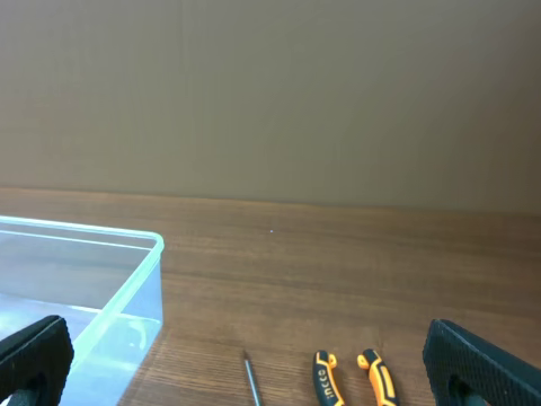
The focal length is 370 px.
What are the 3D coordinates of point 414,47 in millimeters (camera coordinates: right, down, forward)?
(203, -219, 526)

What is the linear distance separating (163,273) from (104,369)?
7.06 inches

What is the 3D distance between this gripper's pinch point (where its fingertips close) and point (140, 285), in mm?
197

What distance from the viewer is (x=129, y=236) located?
1.079 feet

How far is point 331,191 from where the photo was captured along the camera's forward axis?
630mm

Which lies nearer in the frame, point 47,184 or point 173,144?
point 173,144

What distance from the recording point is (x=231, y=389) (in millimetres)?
301

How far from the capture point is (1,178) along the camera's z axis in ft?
2.264

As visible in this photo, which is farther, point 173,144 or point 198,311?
point 173,144

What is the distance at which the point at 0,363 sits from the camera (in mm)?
66

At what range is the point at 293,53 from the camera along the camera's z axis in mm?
544

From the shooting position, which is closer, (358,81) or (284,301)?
(284,301)

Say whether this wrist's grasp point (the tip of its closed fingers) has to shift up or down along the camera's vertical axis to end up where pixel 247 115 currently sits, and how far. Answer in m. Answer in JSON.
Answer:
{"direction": "up", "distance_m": 0.176}

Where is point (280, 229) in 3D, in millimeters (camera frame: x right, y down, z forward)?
(14, 40, 556)

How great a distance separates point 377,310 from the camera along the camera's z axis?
1.298 ft

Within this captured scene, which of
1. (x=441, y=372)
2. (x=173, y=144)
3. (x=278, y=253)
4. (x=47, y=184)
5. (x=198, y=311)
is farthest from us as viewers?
(x=47, y=184)

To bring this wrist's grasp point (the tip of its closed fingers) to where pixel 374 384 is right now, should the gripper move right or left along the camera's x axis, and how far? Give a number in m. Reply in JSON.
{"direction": "right", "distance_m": 0.088}

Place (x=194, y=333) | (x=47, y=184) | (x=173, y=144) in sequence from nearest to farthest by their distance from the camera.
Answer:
(x=194, y=333), (x=173, y=144), (x=47, y=184)

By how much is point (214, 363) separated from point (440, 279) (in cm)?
28.8

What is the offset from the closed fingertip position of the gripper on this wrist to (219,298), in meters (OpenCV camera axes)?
(-0.052, 0.072, 0.313)

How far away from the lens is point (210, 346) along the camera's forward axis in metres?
0.342

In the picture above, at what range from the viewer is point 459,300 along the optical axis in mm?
414

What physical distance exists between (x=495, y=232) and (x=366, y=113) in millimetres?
261

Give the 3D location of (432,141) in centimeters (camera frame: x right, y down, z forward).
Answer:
(25.0, -9.5, 57.9)

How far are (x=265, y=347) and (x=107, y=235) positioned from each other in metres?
0.182

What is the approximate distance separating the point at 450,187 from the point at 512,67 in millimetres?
190

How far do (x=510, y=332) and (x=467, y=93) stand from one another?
339 mm
